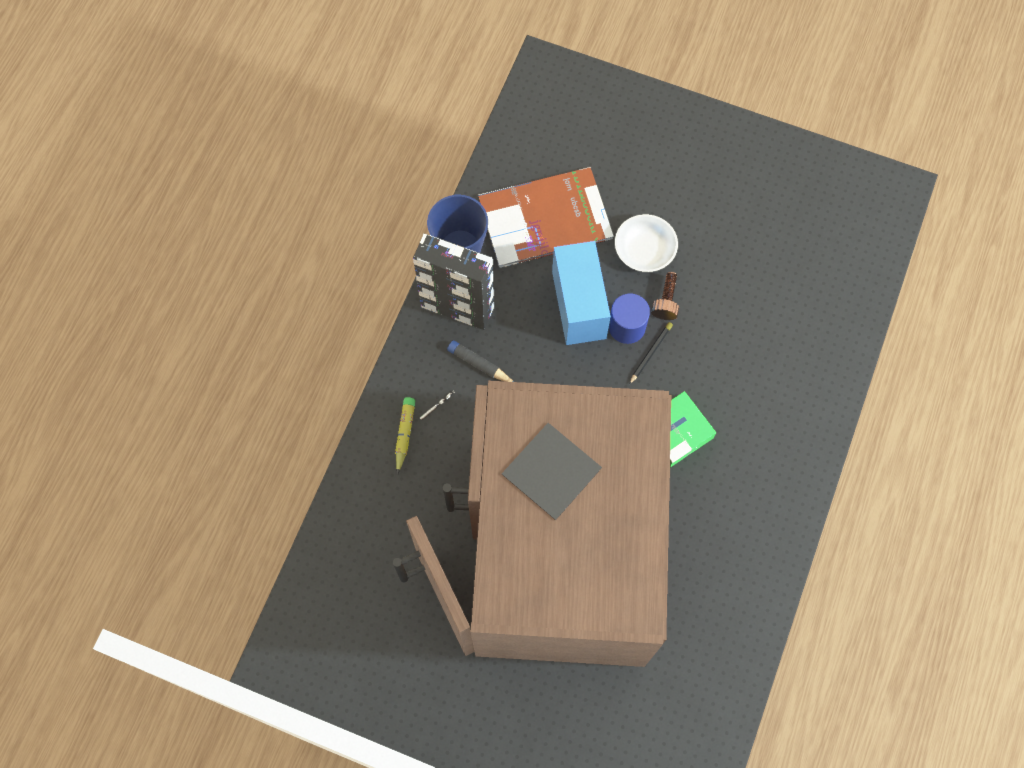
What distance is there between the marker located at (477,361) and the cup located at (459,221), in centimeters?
22 centimetres
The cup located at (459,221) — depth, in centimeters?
189 centimetres
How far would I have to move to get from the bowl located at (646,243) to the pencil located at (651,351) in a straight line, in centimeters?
17 centimetres
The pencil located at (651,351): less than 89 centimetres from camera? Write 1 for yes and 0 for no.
0
